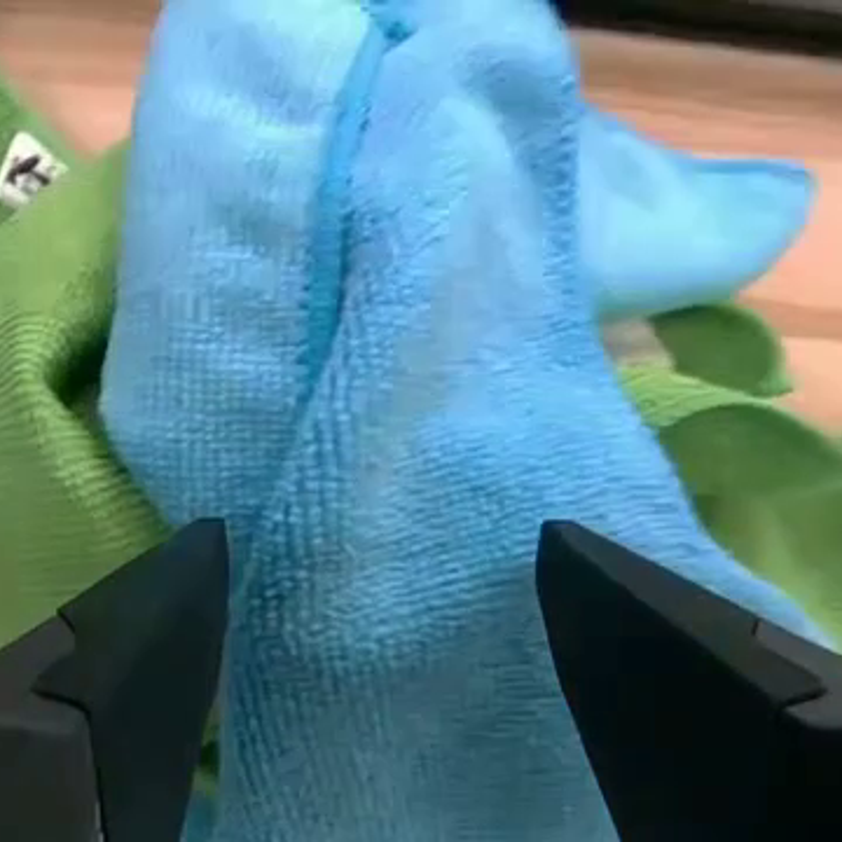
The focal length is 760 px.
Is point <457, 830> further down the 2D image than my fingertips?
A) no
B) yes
B) yes
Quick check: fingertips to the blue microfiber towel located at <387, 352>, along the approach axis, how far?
1.8 cm
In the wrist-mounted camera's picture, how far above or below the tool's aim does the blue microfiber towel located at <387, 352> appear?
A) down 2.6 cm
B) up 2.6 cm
B) up 2.6 cm
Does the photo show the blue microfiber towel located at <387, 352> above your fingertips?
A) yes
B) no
A) yes
